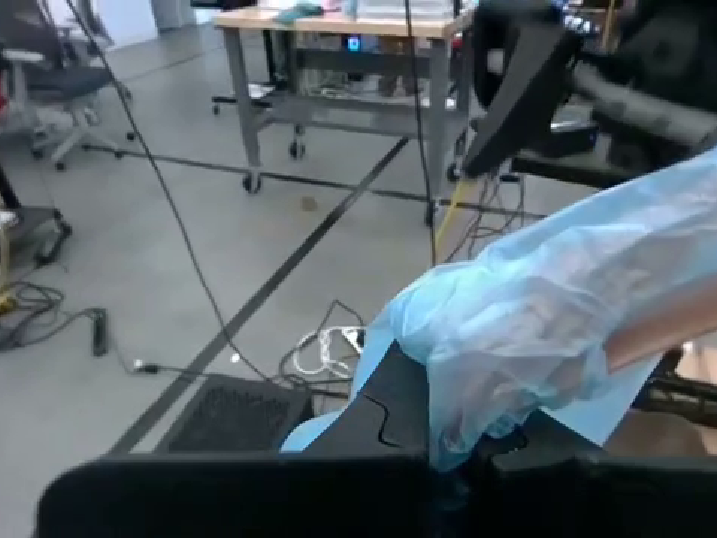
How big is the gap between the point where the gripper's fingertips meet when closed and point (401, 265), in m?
2.311

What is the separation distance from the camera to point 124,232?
285.2 centimetres

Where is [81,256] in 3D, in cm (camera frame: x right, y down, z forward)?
(-147.6, -6.7, 266.7)

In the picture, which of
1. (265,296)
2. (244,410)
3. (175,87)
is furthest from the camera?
(175,87)

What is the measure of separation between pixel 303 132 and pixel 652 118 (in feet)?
12.584

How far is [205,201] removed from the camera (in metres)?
3.080

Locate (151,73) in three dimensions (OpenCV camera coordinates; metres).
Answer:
(-2.188, -2.071, 5.272)

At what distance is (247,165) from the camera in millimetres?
3456

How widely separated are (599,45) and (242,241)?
101.37 inches

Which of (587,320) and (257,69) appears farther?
(257,69)

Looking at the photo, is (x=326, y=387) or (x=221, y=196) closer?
(x=326, y=387)

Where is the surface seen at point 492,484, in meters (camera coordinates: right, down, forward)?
(0.017, 0.027, 0.060)

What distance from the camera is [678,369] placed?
0.754 meters

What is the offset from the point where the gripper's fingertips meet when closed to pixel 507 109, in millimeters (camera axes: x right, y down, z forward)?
(44, -86, 87)

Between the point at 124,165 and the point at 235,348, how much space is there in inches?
92.61

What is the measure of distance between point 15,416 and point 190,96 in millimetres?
3767

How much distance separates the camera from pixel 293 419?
978 millimetres

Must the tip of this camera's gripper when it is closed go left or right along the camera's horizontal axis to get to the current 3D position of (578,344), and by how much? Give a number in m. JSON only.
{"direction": "right", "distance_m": 0.019}

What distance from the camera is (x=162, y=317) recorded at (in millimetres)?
2208

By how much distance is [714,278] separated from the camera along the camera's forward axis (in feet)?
0.267

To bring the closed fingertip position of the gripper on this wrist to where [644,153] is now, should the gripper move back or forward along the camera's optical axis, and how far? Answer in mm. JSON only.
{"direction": "forward", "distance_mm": 108}

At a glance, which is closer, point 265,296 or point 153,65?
point 265,296

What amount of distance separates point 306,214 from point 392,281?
831 mm

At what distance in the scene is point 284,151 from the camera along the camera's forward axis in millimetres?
3646

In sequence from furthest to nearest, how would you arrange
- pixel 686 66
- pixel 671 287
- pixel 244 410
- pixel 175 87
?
pixel 175 87 > pixel 244 410 > pixel 686 66 > pixel 671 287

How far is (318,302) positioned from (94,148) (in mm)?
2829

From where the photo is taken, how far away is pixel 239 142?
12.448 feet
